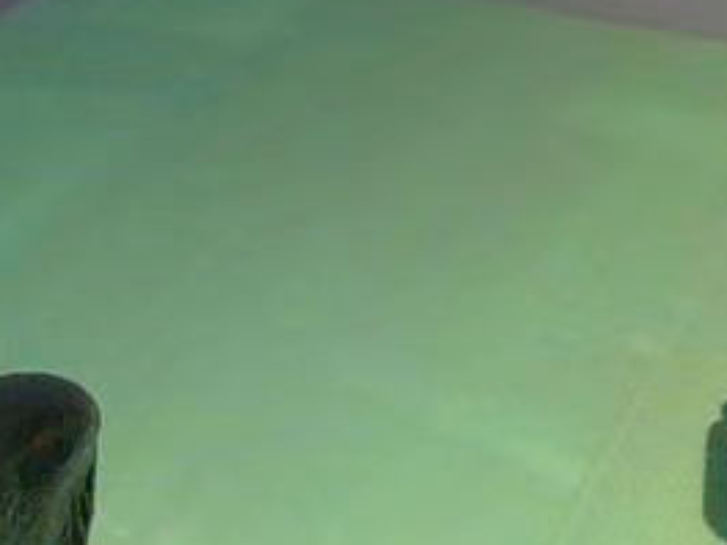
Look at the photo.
[request] need distance the spot at (59, 293) to the spot at (240, 249)
[centimetres] Digits only.
[reply] 7.3
[request] How much larger is the depth of the spot at (59, 293) than that of the spot at (634, 461)? [centimetres] Digits only.
[reply] 8.6
[request] Estimate the distance that separates the spot at (70, 169) and the spot at (353, 81). [centimetres] Digits only.
[reply] 14.1
